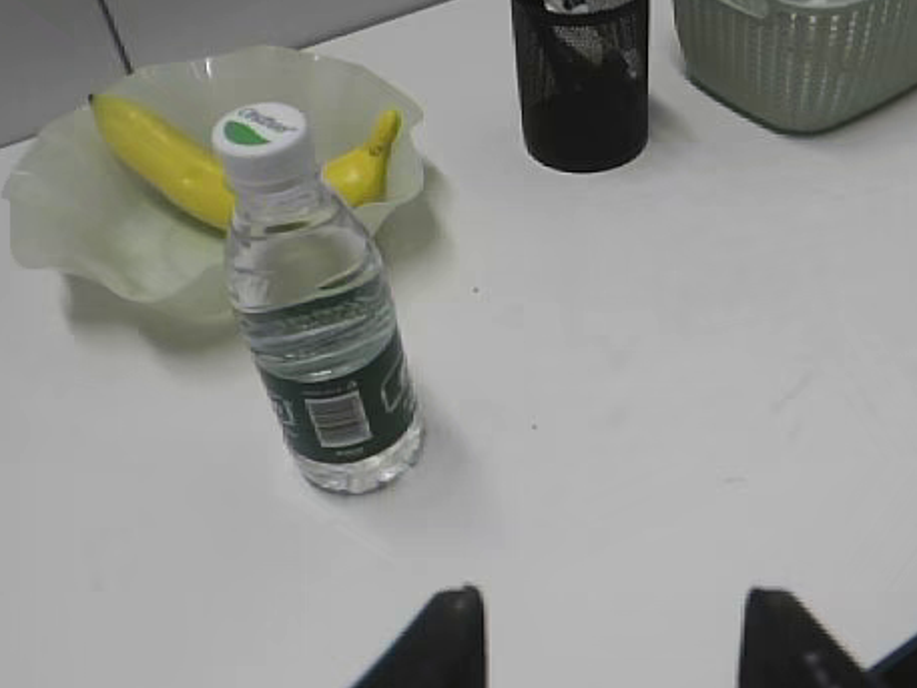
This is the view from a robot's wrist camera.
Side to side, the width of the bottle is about 0.055 metres.
